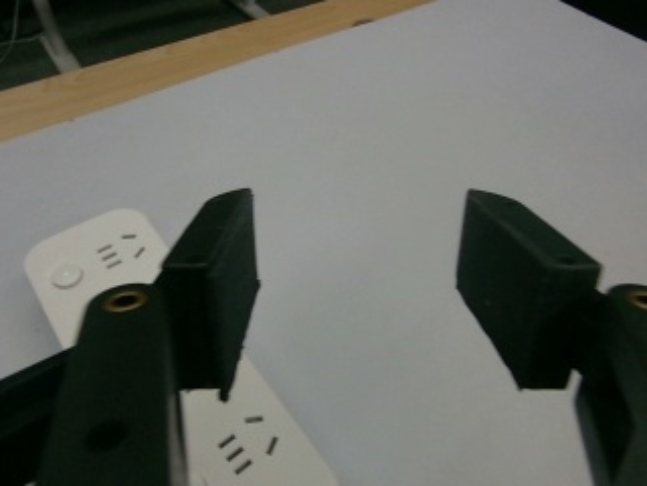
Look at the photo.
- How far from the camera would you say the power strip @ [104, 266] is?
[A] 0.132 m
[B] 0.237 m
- B
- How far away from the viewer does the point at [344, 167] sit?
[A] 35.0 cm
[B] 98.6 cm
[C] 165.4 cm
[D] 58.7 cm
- A
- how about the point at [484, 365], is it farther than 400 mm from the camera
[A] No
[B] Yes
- A
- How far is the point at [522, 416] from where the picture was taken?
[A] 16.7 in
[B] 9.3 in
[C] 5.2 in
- B
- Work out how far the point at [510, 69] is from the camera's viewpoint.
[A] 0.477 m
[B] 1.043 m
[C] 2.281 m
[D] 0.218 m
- A
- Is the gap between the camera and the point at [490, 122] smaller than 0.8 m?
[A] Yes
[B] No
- A
